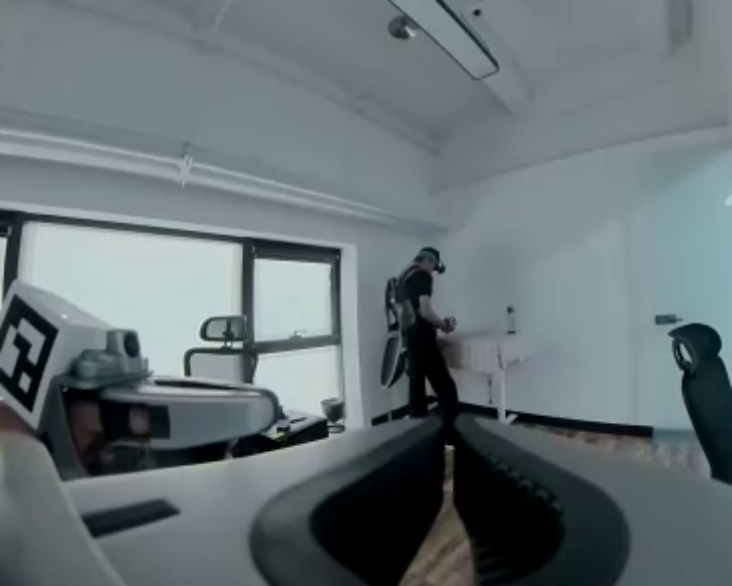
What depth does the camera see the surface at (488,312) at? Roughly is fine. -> Around 292 cm.
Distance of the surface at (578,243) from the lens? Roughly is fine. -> It's 218 cm away.
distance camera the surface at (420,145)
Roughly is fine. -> The depth is 342 cm.
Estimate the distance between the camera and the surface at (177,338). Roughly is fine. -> About 236 cm from the camera.
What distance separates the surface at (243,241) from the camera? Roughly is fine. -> Somewhere near 263 cm.
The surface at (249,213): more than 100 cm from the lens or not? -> Yep
